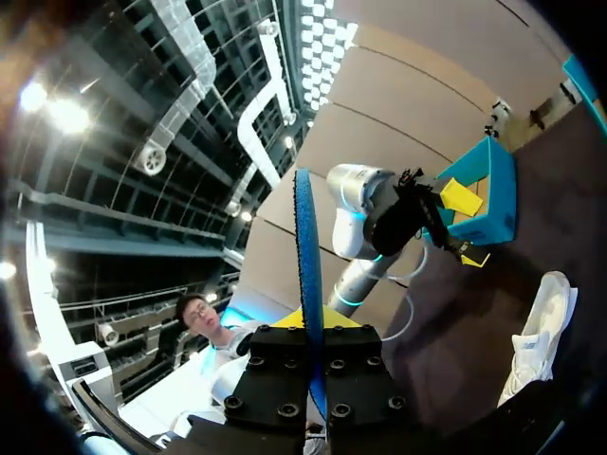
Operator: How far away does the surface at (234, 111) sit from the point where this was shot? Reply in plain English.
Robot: In camera coordinates, the surface at (234, 111) has a depth of 5.46 meters.
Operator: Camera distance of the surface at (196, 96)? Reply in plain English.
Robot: From the lens, the surface at (196, 96) is about 3.65 meters away.
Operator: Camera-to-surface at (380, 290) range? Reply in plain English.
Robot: The distance between the lens and the surface at (380, 290) is 1.64 meters.
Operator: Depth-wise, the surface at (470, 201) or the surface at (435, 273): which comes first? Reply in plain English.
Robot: In the depth comparison of the surface at (470, 201) and the surface at (435, 273), the closer one is the surface at (470, 201).
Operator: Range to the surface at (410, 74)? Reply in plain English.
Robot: The picture puts the surface at (410, 74) at a depth of 1.43 meters.
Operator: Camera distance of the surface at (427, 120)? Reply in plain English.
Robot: In camera coordinates, the surface at (427, 120) has a depth of 1.61 meters.
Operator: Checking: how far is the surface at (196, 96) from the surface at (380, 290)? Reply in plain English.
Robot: The surface at (196, 96) and the surface at (380, 290) sit about 5.94 meters from each other.
